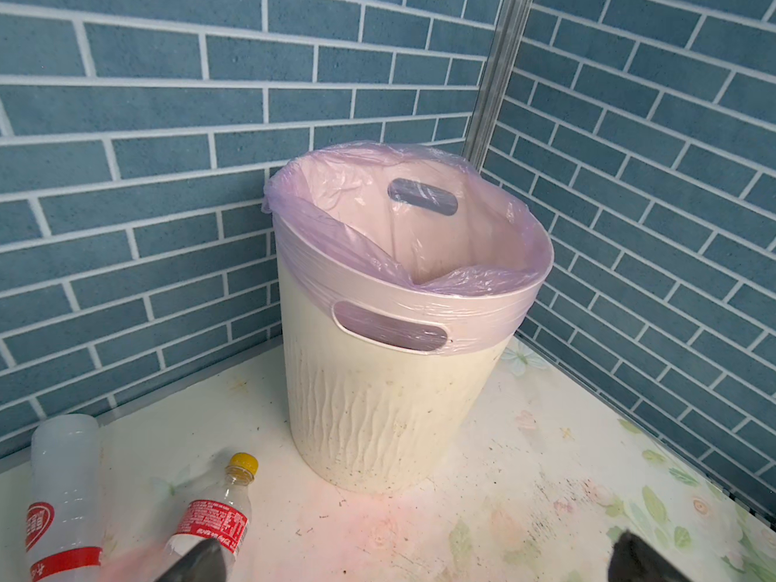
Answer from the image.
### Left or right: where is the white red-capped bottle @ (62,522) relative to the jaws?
left

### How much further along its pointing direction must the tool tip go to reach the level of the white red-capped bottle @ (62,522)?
17.3 centimeters

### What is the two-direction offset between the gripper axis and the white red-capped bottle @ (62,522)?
31.6 centimeters left, 22.1 centimeters down

